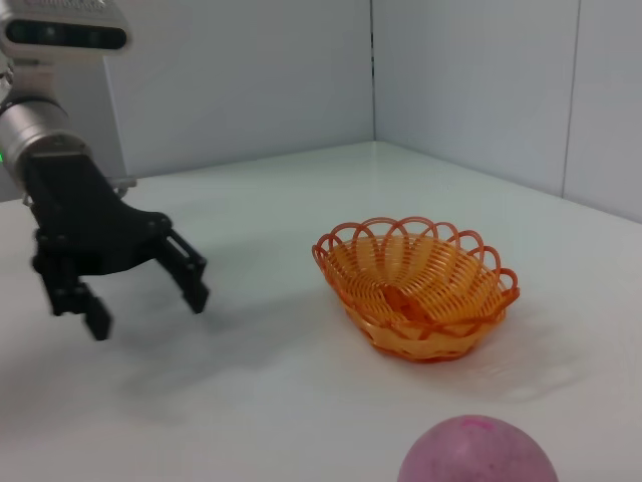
If you measured from the camera, how much farther would the spot at [353, 109] be than the spot at [76, 258]? A rough figure will do. Spell it out.
Answer: twenty-four inches
Give me the direct distance from the spot at [76, 258] to the spot at [237, 118]. A rough figure will do. Spell it out.
Answer: twenty-two inches
depth from camera for the spot at [237, 118]
A rough figure will do. Spell it out.
Answer: thirty-six inches
Give me the depth of the spot at [278, 347]. A rough figure will do. Spell it out.
Answer: sixteen inches
